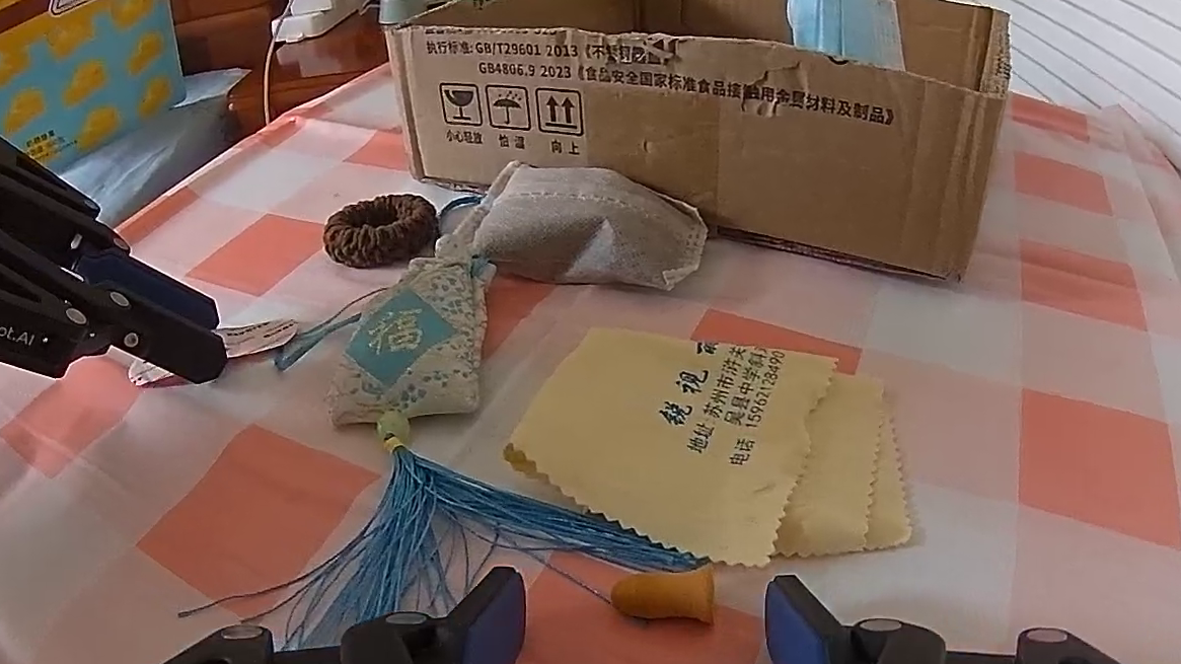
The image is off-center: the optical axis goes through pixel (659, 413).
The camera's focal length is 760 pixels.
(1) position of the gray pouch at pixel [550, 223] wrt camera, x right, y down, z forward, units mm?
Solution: -34, -68, 262
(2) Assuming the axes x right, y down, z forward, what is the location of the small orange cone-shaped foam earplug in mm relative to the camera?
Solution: 8, 40, 164
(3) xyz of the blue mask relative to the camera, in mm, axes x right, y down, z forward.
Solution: 86, -179, 300
